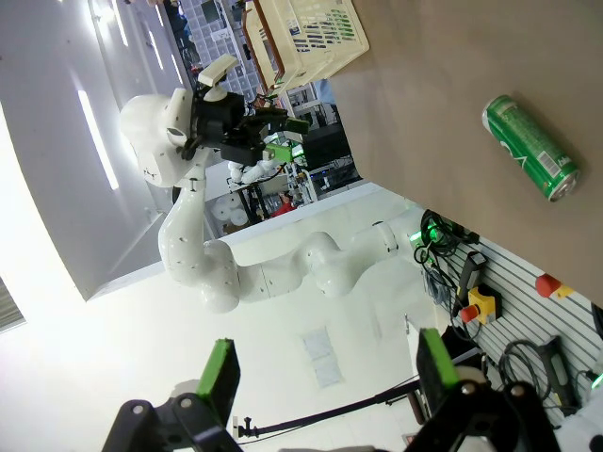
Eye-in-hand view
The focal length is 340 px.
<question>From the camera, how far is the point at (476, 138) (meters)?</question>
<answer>0.455 m</answer>
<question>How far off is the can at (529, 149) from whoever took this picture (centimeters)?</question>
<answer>30.1 cm</answer>
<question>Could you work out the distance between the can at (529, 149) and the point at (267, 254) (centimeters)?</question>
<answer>174.2 cm</answer>
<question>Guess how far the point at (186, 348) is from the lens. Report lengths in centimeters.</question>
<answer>212.8 cm</answer>
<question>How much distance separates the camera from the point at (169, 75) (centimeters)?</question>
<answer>560.3 cm</answer>
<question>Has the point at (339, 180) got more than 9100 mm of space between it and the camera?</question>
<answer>nope</answer>
